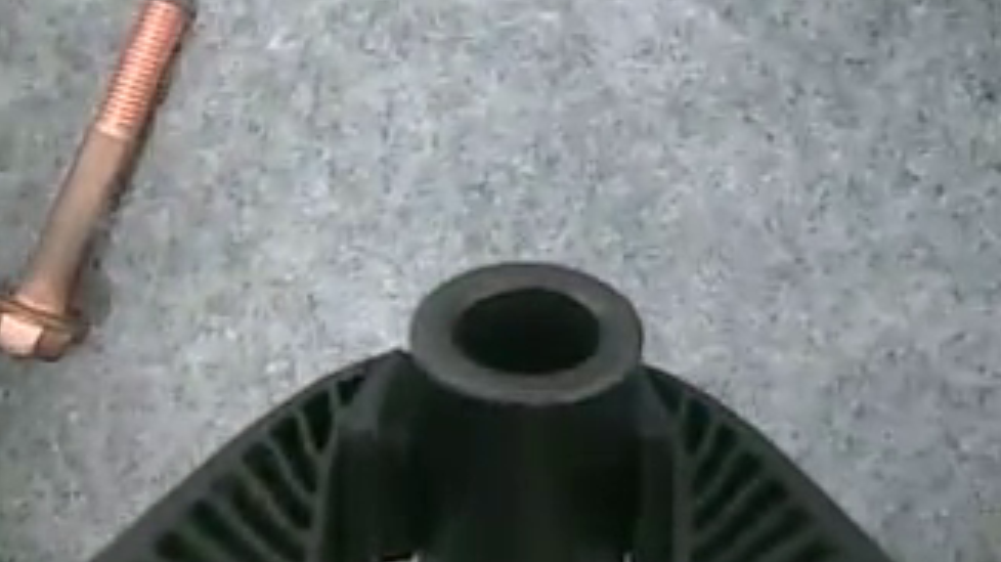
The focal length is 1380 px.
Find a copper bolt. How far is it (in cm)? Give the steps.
Location: (38, 323)
Edge pixels: (18, 355), (189, 14)
Size in the image = sqrt((189 - 18)**2 + (355 - 14)**2) = 381 px
True size ~ 7.3 cm
Distance = focal length * true size / size in the image = 1380 * 7.3 / 381 = 26.4 cm
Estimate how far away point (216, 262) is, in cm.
27.4
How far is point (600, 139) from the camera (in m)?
0.260
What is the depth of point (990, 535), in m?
0.237
